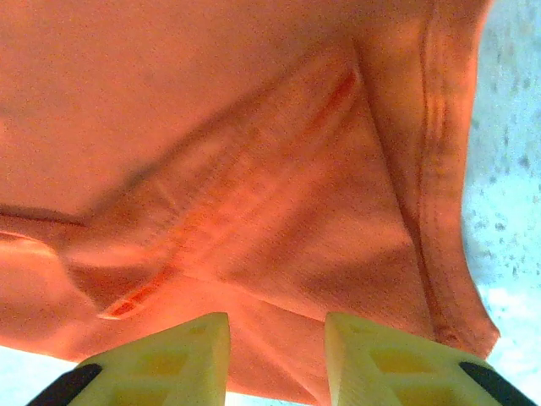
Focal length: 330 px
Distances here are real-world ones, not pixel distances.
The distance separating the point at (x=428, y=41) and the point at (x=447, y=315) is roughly 0.101 m.
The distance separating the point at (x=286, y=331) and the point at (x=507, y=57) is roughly 0.137 m.
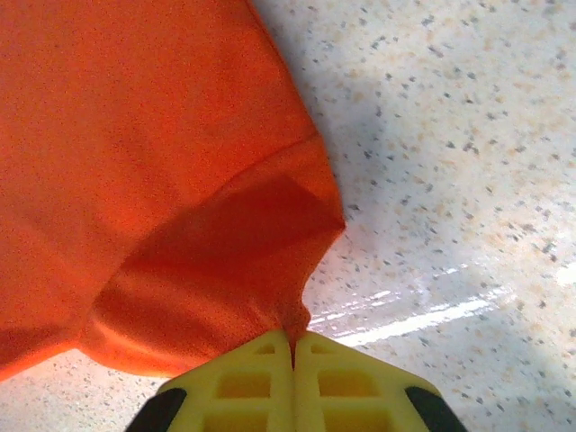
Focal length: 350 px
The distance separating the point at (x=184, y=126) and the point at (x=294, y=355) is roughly 0.126 m.
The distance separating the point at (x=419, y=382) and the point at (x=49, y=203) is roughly 0.233 m.
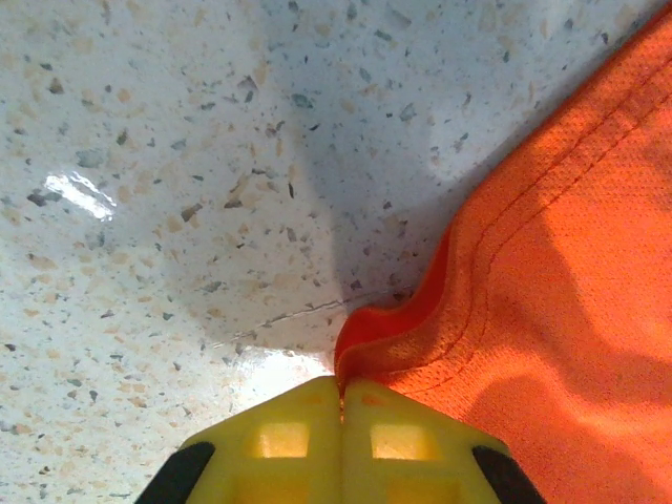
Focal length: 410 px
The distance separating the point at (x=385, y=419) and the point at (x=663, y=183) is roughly 0.087 m.
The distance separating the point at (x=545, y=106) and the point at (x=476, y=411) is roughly 0.081 m.
